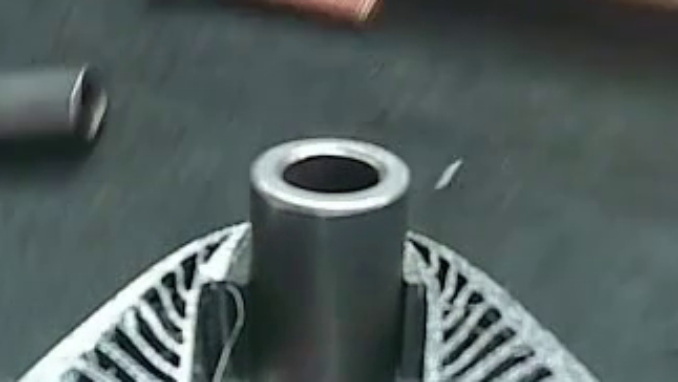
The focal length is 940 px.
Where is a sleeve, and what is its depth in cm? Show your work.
Pixel: (326, 313)
Opposite edges: (248, 295), (403, 300)
Span in the image = √((403 - 248)² + (300 - 295)²) = 155 px
Physical span ≈ 2.0 cm
Distance from the camera = focal length × physical span / span in the image = 940 × 2.0 / 155 = 12.1 cm
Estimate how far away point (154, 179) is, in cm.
26.0
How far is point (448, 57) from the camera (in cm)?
27.0
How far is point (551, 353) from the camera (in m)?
0.104
